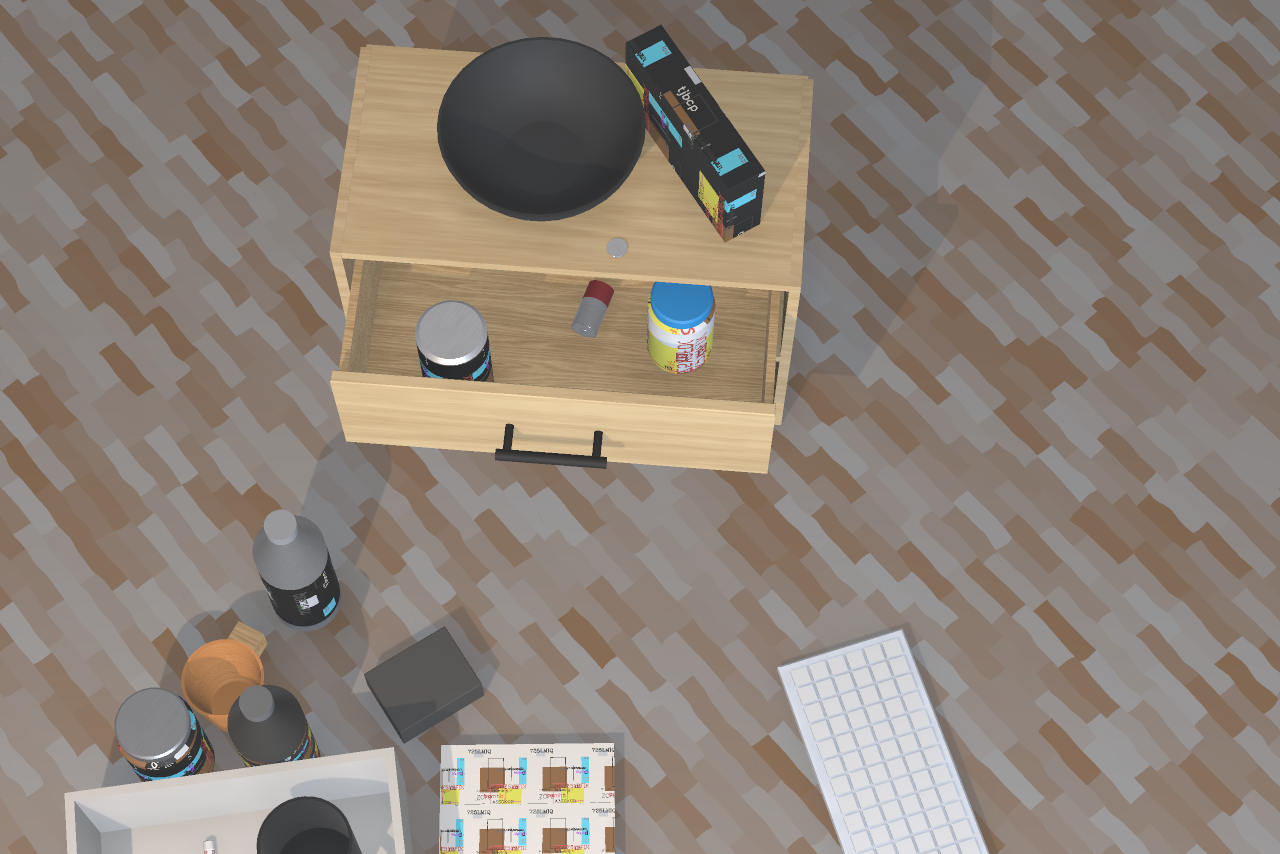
- At what distance from the camera does pixel (125, 782) appear? Use a full sentence.
- Pixel (125, 782) lies at roughly 7.5 ft from the camera.
- What's the distance from my viewpoint to the cup at (220, 678)? Use a full sentence.
- The distance from the camera to the cup at (220, 678) is 7.5 ft.
- what depth is the battery at (592, 308) at
Use a full sentence.
- The camera is separated from the battery at (592, 308) by 7.4 ft.
- Under 3.6 ft from the camera, the box at (424, 684)?
- no
